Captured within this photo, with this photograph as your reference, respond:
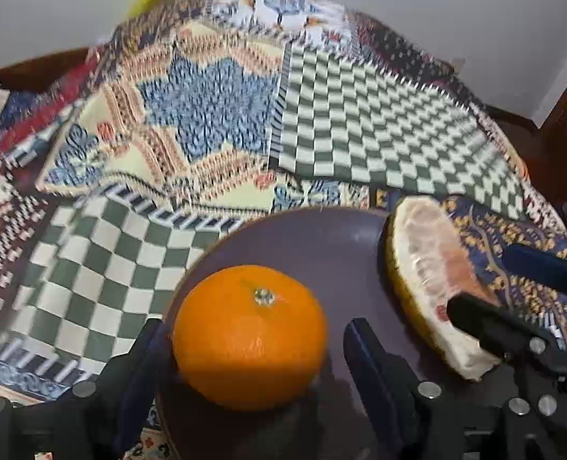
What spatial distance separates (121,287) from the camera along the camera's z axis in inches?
6.21

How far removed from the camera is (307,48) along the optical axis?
334mm

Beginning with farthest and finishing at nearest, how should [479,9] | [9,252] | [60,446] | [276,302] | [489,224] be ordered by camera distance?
[479,9], [489,224], [9,252], [276,302], [60,446]

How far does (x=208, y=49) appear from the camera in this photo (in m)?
0.296

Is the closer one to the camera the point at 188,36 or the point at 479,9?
the point at 188,36

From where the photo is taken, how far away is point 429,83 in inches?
14.89

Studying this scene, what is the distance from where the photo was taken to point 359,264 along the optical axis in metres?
0.189

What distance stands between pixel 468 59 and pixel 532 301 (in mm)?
1655

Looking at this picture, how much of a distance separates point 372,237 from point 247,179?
94 millimetres

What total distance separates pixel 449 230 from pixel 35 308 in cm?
23.6

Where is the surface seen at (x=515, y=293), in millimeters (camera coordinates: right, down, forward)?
(172, 45, 195)

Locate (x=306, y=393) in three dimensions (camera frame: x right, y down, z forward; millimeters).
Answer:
(12, 77, 142)

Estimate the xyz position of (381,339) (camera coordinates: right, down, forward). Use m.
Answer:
(0.054, 0.058, 0.165)

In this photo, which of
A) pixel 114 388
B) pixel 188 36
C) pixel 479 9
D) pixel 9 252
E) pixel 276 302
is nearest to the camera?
pixel 114 388

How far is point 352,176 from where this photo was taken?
24.9cm

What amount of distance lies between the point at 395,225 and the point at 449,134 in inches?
7.52

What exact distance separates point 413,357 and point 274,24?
36.7 cm

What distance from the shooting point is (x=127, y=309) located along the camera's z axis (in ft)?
0.502

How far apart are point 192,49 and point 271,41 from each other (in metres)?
0.091

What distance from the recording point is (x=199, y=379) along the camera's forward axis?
110 millimetres

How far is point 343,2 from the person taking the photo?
3.528 ft
